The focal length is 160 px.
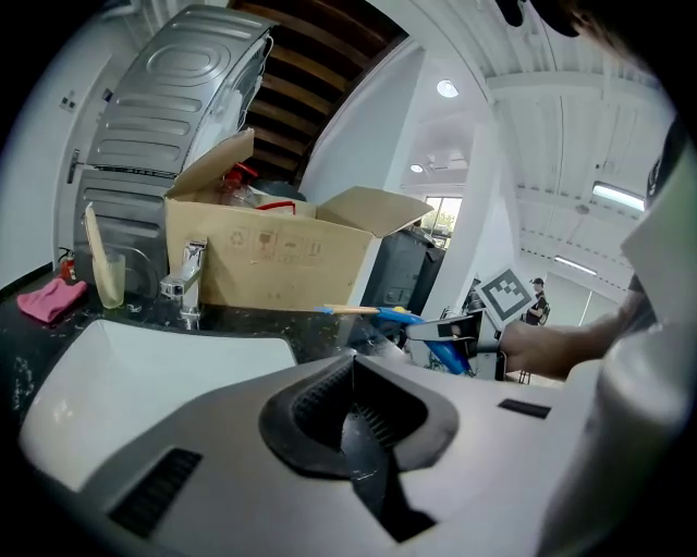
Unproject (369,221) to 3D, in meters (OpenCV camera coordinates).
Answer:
(0.076, -0.191, 0.555)

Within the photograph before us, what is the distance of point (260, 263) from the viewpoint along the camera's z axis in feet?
1.183

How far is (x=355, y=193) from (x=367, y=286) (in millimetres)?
586

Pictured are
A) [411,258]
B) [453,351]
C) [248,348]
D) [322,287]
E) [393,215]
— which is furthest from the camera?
[411,258]

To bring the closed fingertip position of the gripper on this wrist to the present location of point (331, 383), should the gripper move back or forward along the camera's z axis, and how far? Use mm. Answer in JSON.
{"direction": "back", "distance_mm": 31}

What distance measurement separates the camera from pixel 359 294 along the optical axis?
86.4 centimetres

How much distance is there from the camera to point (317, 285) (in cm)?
45.7

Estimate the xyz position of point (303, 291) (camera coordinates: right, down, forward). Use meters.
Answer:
(-0.124, 0.042, 0.445)

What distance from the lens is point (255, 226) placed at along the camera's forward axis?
0.320m

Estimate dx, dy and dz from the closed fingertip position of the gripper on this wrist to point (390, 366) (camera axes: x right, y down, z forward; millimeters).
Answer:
(17, 0, -22)

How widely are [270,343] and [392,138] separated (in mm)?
1046

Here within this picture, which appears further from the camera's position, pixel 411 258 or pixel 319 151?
pixel 319 151

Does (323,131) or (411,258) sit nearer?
(411,258)

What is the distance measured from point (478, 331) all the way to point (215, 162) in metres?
0.636

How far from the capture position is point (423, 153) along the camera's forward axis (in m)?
4.276

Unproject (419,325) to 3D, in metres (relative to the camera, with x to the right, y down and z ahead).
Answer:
(0.111, 0.078, 0.236)

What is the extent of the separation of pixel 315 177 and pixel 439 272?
158.7 cm

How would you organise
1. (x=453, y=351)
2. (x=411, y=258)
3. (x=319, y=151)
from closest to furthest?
(x=453, y=351) → (x=411, y=258) → (x=319, y=151)

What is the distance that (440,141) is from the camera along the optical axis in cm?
344.4

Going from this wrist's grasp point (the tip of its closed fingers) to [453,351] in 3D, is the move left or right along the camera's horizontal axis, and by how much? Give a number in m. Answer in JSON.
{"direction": "right", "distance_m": 0.152}

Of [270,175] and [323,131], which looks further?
[270,175]

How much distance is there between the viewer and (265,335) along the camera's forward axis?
1.060 ft

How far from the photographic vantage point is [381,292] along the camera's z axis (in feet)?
3.501

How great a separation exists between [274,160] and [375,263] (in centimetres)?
178.3

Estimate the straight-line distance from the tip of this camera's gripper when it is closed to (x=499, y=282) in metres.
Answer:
0.203

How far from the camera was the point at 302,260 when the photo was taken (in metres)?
0.400

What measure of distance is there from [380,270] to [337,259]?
25.68 inches
